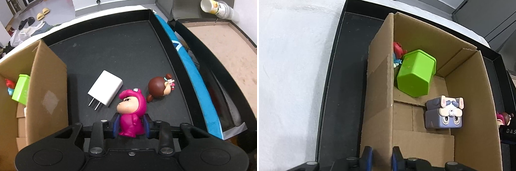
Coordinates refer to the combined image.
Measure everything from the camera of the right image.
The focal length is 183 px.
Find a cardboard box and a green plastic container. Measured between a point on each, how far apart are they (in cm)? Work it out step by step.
Cardboard box: pixel (382, 100), depth ≈ 17.3 cm
Green plastic container: pixel (416, 72), depth ≈ 24.0 cm
Difference in the image plane ≈ 6.1 cm
Depth difference = 24.0 − 17.3 = 6.7 cm
Distance = √(difference in the image plane² + depth difference²) = √(6.1² + 6.7²) = 9.1 cm
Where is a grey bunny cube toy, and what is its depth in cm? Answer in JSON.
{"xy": [445, 114], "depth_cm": 24.4}
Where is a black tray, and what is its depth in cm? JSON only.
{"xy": [338, 80], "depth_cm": 25.4}
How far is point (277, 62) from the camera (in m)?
0.231
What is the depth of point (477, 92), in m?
0.245
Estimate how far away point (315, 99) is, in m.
0.236
